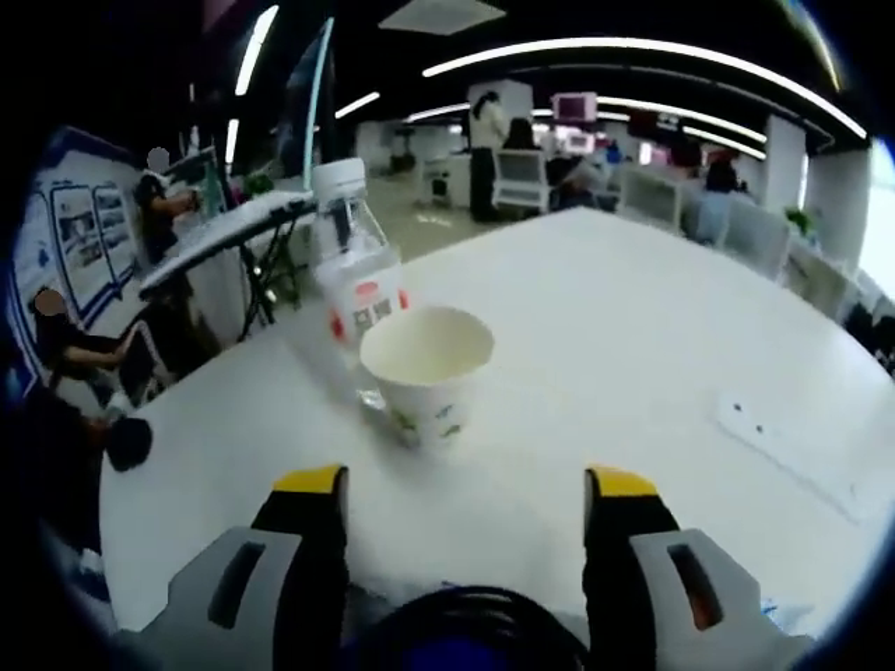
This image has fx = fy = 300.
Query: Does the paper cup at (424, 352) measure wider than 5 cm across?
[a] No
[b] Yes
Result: [b] Yes
